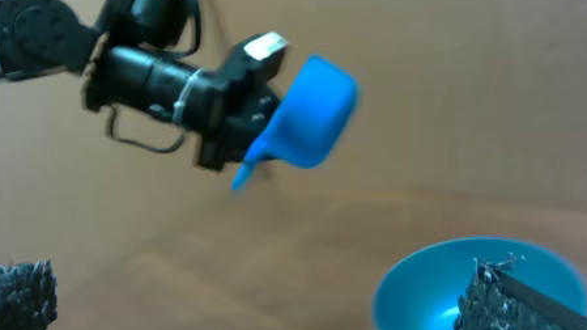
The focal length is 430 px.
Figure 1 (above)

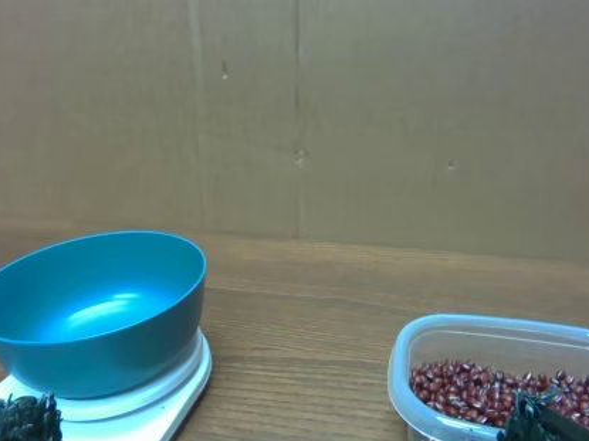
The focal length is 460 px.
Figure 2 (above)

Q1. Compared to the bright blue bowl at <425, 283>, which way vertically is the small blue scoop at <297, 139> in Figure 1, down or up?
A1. up

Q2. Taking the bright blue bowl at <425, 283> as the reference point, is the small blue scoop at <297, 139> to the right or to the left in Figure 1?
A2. left

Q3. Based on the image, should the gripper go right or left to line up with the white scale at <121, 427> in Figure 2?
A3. left

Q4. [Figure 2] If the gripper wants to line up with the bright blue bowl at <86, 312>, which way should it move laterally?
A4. left

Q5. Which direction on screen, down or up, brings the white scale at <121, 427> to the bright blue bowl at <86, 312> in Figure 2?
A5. up

